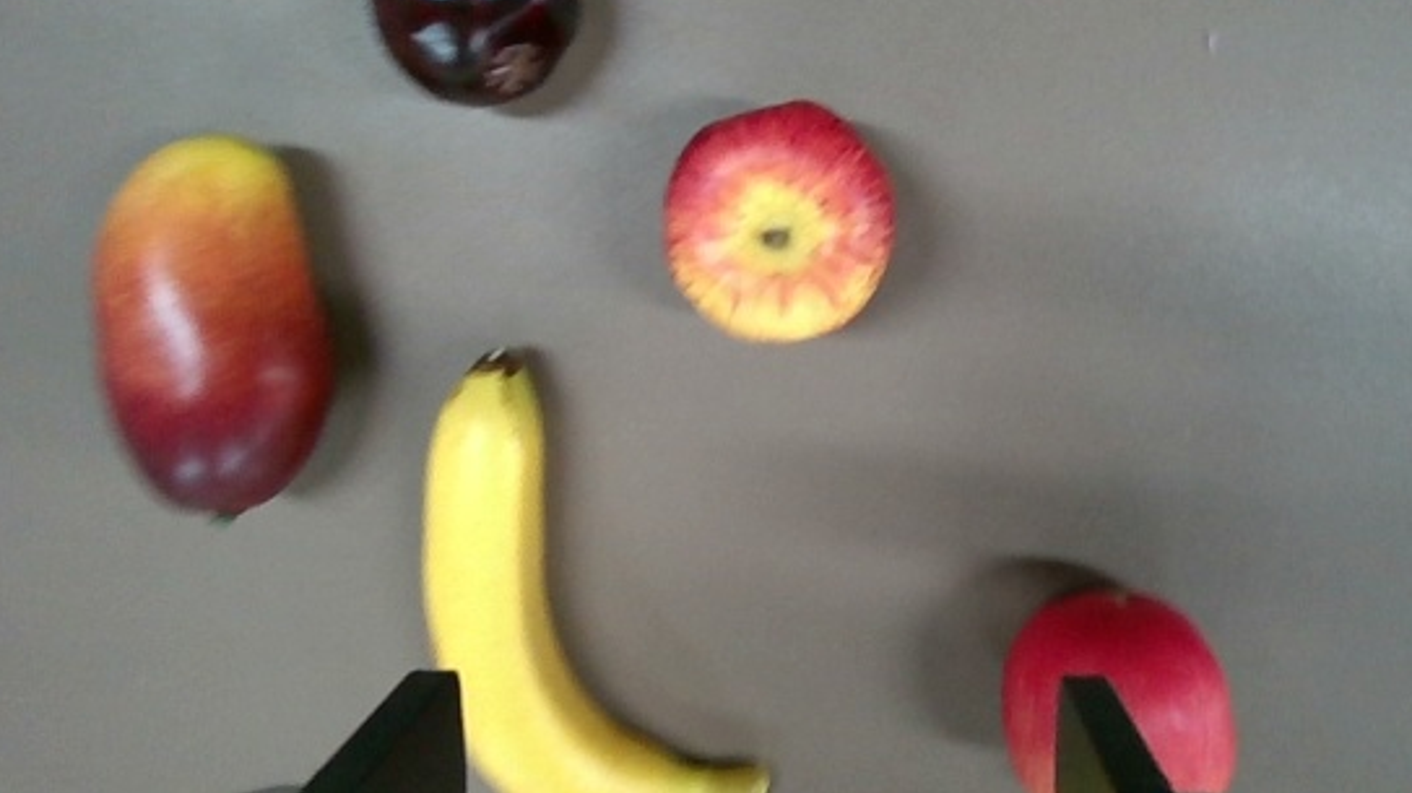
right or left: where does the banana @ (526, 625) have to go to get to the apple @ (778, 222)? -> right
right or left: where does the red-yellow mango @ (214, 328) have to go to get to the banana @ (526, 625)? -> right
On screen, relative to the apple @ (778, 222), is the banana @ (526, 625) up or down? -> down
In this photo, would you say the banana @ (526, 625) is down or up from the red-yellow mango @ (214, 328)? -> down
